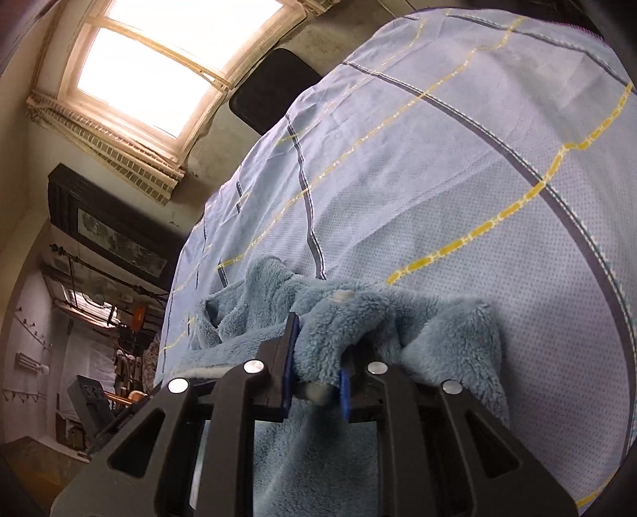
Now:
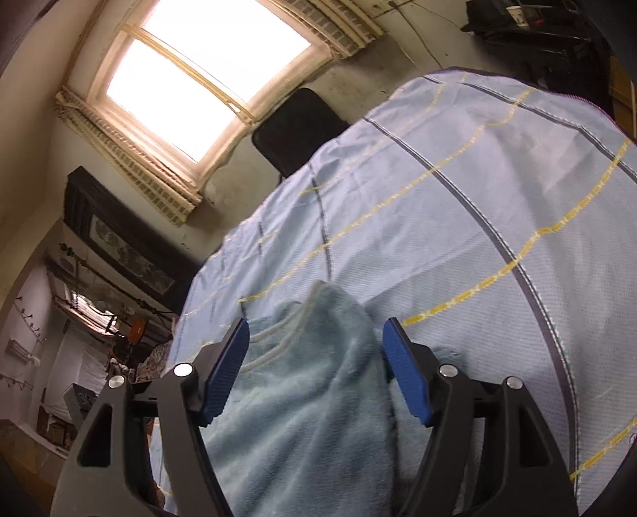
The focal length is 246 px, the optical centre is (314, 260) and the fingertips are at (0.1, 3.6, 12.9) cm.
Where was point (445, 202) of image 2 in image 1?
[442, 124]
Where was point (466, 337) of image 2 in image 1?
[493, 283]
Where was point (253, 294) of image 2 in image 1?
[231, 258]
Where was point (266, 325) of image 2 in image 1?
[241, 290]
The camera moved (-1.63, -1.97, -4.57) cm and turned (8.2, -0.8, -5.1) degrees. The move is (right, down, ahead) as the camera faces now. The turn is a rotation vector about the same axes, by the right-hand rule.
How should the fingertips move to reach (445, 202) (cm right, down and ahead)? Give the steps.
Match in image 1: (442, 124)
Lens distortion: too large to triangulate
Depth ≈ 21.2 cm
Right of the camera ≈ 12.9 cm
Down from the camera ≈ -5.7 cm
From the fingertips = (right, down, depth) − fingertips = (12.9, -5.7, 21.2) − (0.1, 3.6, 12.9) = (12.8, -9.3, 8.3) cm
Would closing now pinch that exact spot? no
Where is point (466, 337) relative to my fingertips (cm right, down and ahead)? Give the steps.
Match in image 1: (493, 283)
Lens distortion: significant, but it mostly cancels in the depth
Without the rotation = (493, 283) rotated by (-8.2, 0.8, 5.1) degrees = (499, 336)
Parallax in x = 499 − 466 = 33 px
Pixels from centre = 499 − 314 = 185 px
Depth = (focal length × move right − pixels from centre × move ahead) ÷ parallax = (246 × (-1.63) − 185 × (-4.57)) ÷ 33 = (-400.98 − (-845.45)) ÷ 33 = 444.47 ÷ 33 = 13.5 cm
Right of the camera ≈ 10.1 cm
Down from the camera ≈ 5.1 cm
From the fingertips = (right, down, depth) − fingertips = (10.1, 5.1, 13.5) − (0.1, 3.6, 12.9) = (10.0, 1.5, 0.6) cm
Would closing now pinch that exact spot? no
